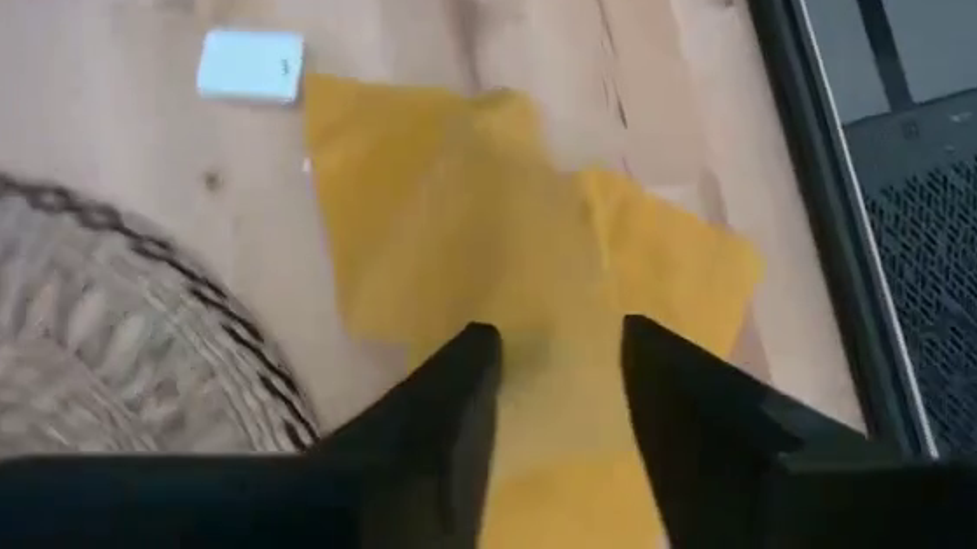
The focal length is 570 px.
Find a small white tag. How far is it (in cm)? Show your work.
Location: (252, 63)
Edge pixels: (200, 64), (303, 70)
Span in the image = √((303 − 200)² + (70 − 64)²) = 103 px
True span ≈ 4.9 cm
Depth = focal length × true span ÷ span in the image = 570 × 4.9 ÷ 103 = 27.1 cm
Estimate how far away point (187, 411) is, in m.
0.251
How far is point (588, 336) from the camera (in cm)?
29.2
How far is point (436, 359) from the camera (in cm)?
8.3
